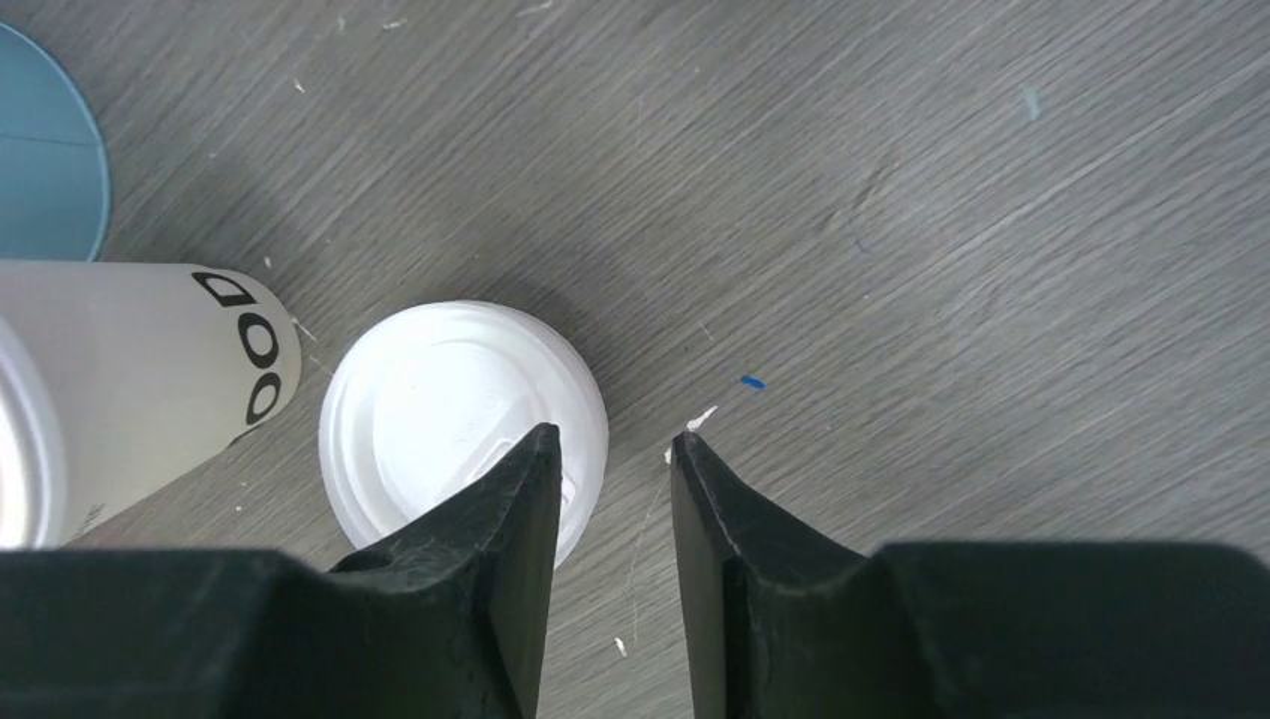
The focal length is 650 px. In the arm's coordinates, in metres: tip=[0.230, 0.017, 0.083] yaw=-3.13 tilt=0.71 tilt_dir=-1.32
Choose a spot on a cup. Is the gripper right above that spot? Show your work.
Cup: at (147, 348)
Where the gripper would land: (660, 380)
Error right in the picture: about -0.128 m
Error up in the picture: about 0.018 m
Picture right, in the arm's axes = (cos(yaw), sin(yaw)) = (cos(-3.13), sin(-3.13)) = (-1.000, -0.012)
Picture up, in the arm's axes = (-sin(yaw), cos(yaw)) = (0.012, -1.000)
Move = error right * picture right + error up * picture up = -0.128 * (-1.000, -0.012) + 0.018 * (0.012, -1.000) = (0.128, -0.016) m
Goal = tip + move = (0.230, 0.017) + (0.128, -0.016) = (0.358, 0.001) m
Distance to move = sqrt(0.128^2 + (-0.016)^2) = 0.129 m
Lined up (within 0.02 m)? 0.129 >= 0.02, so no
